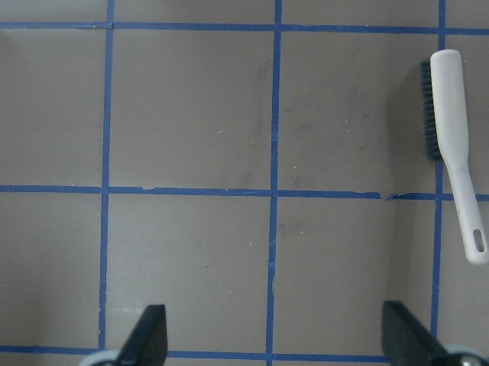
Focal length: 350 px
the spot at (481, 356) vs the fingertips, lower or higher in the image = lower
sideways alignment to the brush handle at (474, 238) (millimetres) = right: 262
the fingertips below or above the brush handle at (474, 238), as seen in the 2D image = below
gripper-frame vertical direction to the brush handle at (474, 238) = down
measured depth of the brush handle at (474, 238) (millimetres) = 427
